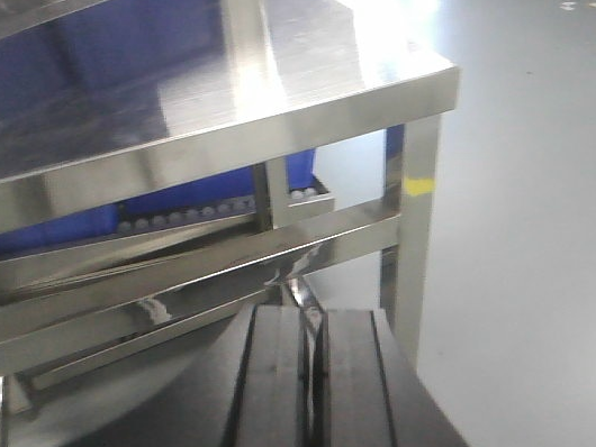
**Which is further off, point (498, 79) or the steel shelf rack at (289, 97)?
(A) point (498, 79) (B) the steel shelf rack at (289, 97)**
(A) point (498, 79)

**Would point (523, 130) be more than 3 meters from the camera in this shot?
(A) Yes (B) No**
(B) No

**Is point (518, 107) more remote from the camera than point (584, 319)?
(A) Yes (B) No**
(A) Yes

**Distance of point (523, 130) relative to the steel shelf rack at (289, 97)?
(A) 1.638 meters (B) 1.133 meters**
(A) 1.638 meters

